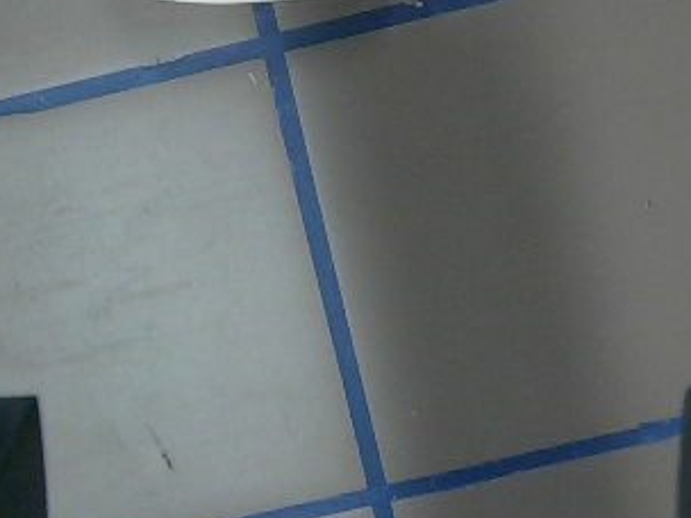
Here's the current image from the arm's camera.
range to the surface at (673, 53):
50.6 cm
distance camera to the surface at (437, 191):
52.2 cm
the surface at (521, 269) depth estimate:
53.5 cm
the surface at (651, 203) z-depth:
52.7 cm
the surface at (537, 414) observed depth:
55.9 cm
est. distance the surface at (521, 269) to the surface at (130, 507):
23.6 cm
